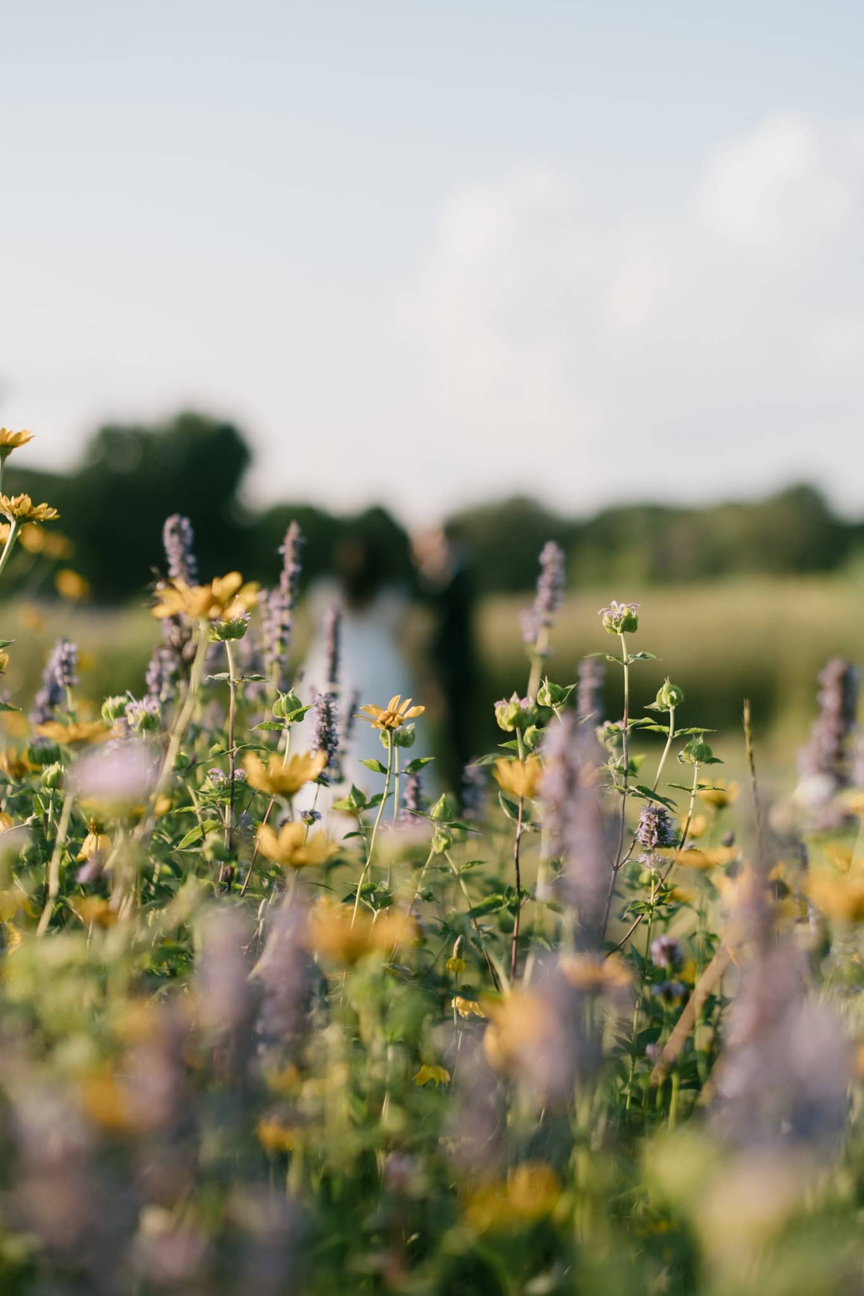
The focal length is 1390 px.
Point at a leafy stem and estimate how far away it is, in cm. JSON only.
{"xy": [375, 826], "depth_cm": 107.4}
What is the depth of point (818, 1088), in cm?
67.0
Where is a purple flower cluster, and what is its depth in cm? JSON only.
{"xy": [576, 821], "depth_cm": 80.4}
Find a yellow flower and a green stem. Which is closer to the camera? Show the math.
Yellow flower: pixel (357, 932), depth ≈ 80.3 cm
Green stem: pixel (623, 792), depth ≈ 108.3 cm
Comparison: 80.3 < 108.3
Answer: yellow flower
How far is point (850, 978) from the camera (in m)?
1.028
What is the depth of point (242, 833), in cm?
112.9
